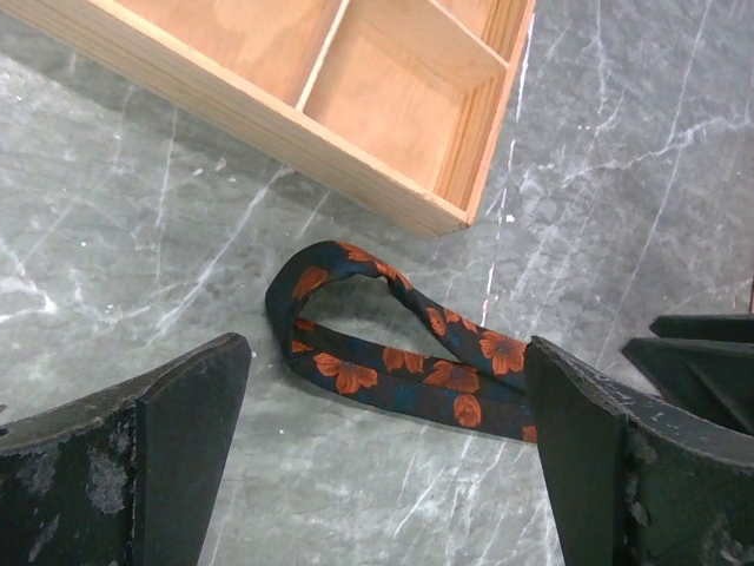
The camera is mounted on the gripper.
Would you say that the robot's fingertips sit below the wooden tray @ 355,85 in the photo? Yes.
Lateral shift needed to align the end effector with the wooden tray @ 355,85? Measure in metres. From here, 0.026 m left.
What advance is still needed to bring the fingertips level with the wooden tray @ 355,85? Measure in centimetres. About 21.0 cm.
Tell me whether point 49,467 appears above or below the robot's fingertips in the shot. Point 49,467 appears below the robot's fingertips in the shot.
